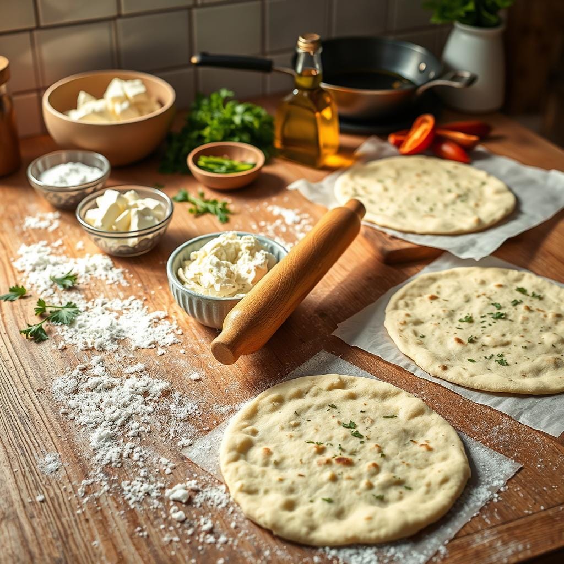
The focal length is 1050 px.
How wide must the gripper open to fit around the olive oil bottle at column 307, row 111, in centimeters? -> Best guess: 7.8 centimeters.
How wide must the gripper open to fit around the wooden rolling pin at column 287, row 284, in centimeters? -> Best guess: 4.6 centimeters.
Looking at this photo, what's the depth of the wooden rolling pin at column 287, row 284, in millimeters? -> Looks like 1113 millimeters.
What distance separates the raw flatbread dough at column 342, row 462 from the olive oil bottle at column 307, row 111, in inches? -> I get 21.8 inches.
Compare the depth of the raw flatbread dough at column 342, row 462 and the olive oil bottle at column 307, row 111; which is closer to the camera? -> The raw flatbread dough.
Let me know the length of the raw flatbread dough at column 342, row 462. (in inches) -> It measures roughly 9.3 inches.
